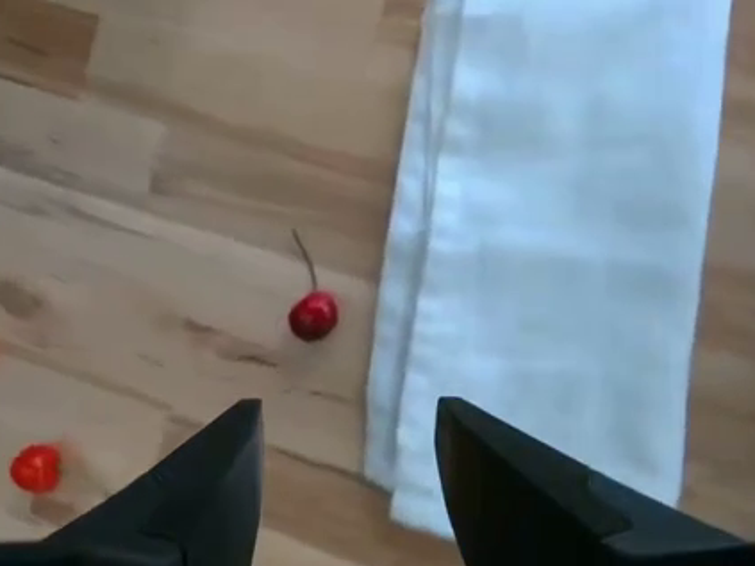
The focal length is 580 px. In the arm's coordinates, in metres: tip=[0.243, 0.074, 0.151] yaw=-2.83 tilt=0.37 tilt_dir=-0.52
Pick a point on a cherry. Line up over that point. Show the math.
Cherry: pixel (313, 316)
Spot straight below the gripper: (413, 335)
Gap right in the picture ≈ -0.044 m
Gap up in the picture ≈ 0.008 m
Picture right, in the arm's axes = (cos(yaw), sin(yaw)) = (cos(-2.83), sin(-2.83)) = (-0.952, -0.307)
Picture up, in the arm's axes = (-sin(yaw), cos(yaw)) = (0.307, -0.952)
Move = gap right × picture right + gap up × picture up = -0.044 × (-0.952, -0.307) + 0.008 × (0.307, -0.952) = (0.044, 0.006) m
Target = tip + move = (0.243, 0.074) + (0.044, 0.006) = (0.287, 0.080) m
Length of the move = √(0.044² + 0.006²) = 0.044 m
Already lined up (within 0.02 m)? 0.044 ≥ 0.02, so no
